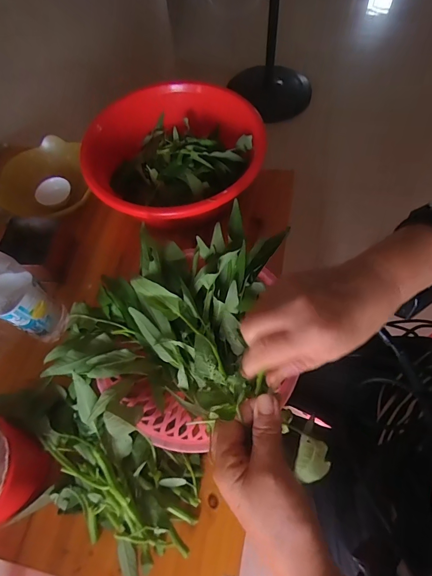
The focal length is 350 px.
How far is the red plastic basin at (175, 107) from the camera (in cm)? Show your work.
Endpoints: (81, 151), (266, 151)
True size ≈ 32.3 cm
Size in the image = 266 - 81 = 185 px
Distance = focal length × true size / size in the image = 350 × 32.3 / 185 = 61.1 cm
